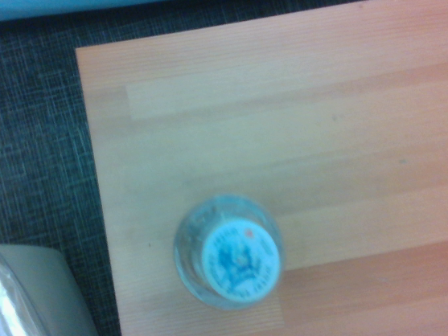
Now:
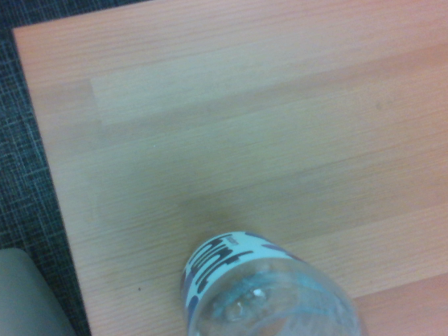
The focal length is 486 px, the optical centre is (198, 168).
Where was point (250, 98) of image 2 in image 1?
[241, 108]
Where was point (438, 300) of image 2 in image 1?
[381, 272]
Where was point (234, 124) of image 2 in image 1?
[228, 126]
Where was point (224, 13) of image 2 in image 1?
[226, 46]
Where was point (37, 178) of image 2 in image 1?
[77, 187]
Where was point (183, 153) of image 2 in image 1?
[189, 145]
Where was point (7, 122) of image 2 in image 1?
[57, 138]
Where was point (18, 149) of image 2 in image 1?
[63, 162]
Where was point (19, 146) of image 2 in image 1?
[65, 159]
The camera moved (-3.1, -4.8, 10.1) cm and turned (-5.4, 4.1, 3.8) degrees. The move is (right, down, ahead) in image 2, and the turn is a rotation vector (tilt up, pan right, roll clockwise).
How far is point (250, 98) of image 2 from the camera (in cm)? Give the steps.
Same point in image 1: (241, 108)
Lens distortion: small
Corrected for the turn = (241, 108) rotated by (5.4, -4.1, -3.8) degrees = (201, 60)
Disparity in x = 201 - 250 = -49 px
Pixels from centre = 201 - 198 = 3 px
Depth = (focal length * move right - pixels from centre * move ahead) / disparity = (486 * (-3.1) - 3 * 10.1) / (-49) = (-1506.6 - 30.3) / (-49) = -1536.9 / (-49) = 31.4 cm
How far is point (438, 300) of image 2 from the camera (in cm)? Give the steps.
Same point in image 1: (381, 272)
Lens distortion: small
Corrected for the turn = (381, 272) rotated by (5.4, -4.1, -3.8) degrees = (345, 212)
Disparity in x = 345 - 438 = -93 px
Pixels from centre = 345 - 198 = 147 px
Depth = (focal length * move right - pixels from centre * move ahead) / disparity = (486 * (-3.1) - 147 * 10.1) / (-93) = (-1506.6 - 1484.7) / (-93) = -2991.3 / (-93) = 32.2 cm
